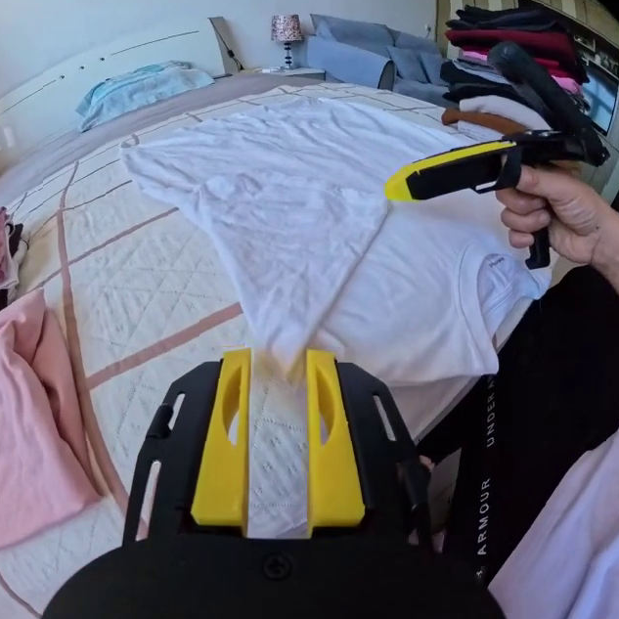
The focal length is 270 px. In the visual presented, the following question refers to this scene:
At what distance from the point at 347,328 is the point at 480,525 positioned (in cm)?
28.4

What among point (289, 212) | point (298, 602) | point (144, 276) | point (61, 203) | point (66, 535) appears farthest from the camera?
point (61, 203)

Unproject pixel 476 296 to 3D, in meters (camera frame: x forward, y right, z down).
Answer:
(0.255, 0.169, -0.018)

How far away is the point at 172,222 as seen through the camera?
0.982ft

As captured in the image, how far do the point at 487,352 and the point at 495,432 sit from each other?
0.528 feet

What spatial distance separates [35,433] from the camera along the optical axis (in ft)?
0.371

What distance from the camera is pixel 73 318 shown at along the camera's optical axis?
0.208m

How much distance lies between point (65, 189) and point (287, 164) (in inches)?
21.21

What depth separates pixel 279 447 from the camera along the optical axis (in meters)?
0.165

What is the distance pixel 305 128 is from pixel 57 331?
0.563 m

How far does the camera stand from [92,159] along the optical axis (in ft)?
1.851

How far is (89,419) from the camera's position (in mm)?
151

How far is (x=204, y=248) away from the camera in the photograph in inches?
10.37

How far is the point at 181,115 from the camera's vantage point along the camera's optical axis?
73.2 cm

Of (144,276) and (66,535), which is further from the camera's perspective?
(144,276)

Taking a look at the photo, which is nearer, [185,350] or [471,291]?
[185,350]

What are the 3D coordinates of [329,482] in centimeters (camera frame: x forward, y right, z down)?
(6.4, 0.7, 4.6)

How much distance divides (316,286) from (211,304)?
0.089 metres

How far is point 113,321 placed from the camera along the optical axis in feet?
0.675

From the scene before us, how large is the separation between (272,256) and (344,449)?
0.678 ft

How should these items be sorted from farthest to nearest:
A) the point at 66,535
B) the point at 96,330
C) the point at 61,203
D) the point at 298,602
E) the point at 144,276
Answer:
1. the point at 61,203
2. the point at 144,276
3. the point at 96,330
4. the point at 66,535
5. the point at 298,602

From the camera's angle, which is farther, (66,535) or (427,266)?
(427,266)

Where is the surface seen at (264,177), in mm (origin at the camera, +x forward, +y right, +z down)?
(361, -57, -185)
